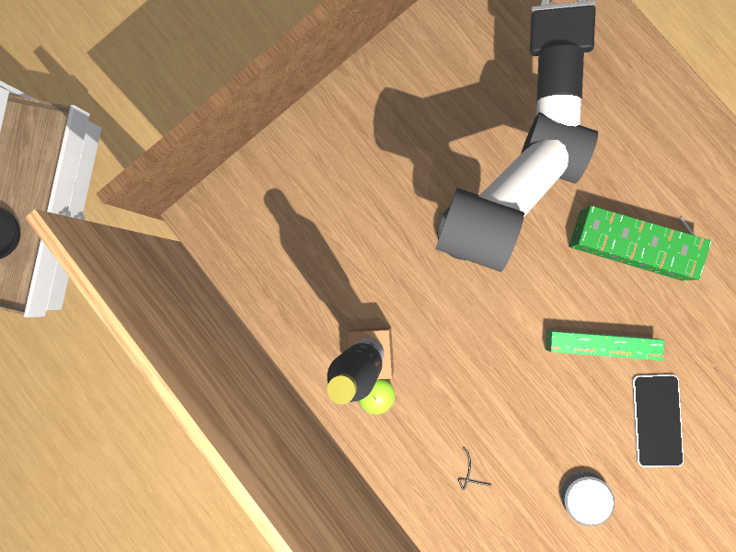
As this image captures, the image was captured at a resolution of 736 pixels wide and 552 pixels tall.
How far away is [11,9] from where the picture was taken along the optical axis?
6.706ft

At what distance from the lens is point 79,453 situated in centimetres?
196.6

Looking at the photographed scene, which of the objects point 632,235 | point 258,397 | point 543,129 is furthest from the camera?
point 258,397

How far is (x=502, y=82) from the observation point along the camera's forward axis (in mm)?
1048

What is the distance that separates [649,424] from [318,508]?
60.2cm

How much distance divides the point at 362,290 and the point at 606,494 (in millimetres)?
559

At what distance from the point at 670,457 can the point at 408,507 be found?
0.473 m

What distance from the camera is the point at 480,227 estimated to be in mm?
673

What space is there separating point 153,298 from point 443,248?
549 mm

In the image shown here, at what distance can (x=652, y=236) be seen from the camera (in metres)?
0.952

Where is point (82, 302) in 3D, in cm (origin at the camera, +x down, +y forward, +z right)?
(9.3, 198.4, -101.0)

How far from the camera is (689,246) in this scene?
94.6cm

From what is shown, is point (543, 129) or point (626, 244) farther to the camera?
point (626, 244)

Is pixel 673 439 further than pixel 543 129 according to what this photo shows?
Yes

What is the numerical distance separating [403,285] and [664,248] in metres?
0.452

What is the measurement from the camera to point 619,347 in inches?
38.18

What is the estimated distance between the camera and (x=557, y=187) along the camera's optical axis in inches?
40.66

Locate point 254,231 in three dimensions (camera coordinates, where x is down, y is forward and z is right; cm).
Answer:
(-8.6, 107.9, -21.9)

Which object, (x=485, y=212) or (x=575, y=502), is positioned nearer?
(x=485, y=212)

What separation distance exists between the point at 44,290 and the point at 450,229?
4.729 feet

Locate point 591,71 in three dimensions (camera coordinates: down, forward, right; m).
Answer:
(-0.377, 1.035, 0.411)

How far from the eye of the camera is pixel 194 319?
42.37 inches

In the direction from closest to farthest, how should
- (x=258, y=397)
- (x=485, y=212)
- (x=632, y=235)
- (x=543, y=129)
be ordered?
1. (x=485, y=212)
2. (x=543, y=129)
3. (x=632, y=235)
4. (x=258, y=397)
